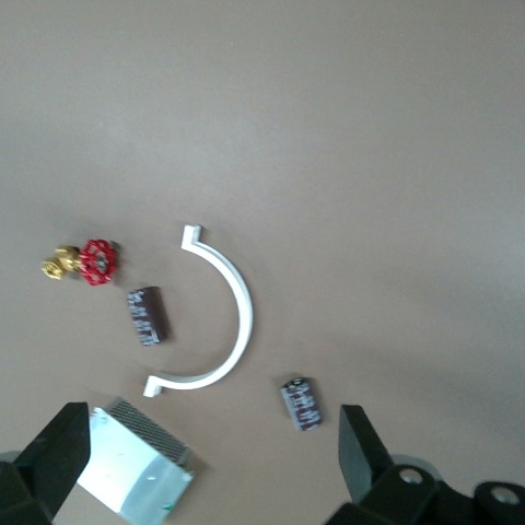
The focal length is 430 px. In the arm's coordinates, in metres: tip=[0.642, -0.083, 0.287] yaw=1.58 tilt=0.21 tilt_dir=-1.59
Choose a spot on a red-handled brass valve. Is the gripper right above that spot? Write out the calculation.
Red-handled brass valve: at (89, 264)
Where the gripper would land: (289, 302)
Gap right in the image ≈ -0.206 m
Gap up in the image ≈ 0.045 m
Image right, in the arm's axes = (cos(yaw), sin(yaw)) = (cos(1.58), sin(1.58)) = (-0.009, 1.000)
Image up, in the arm's axes = (-sin(yaw), cos(yaw)) = (-1.000, -0.009)
Move = gap right × image right + gap up × image up = -0.206 × (-0.009, 1.000) + 0.045 × (-1.000, -0.009) = (-0.043, -0.206) m
New position = tip + move = (0.642, -0.083) + (-0.043, -0.206) = (0.599, -0.289) m
Distance to move = √((-0.043)² + (-0.206)²) = 0.210 m
Lined up (within 0.02 m)? 0.210 ≥ 0.02, so no
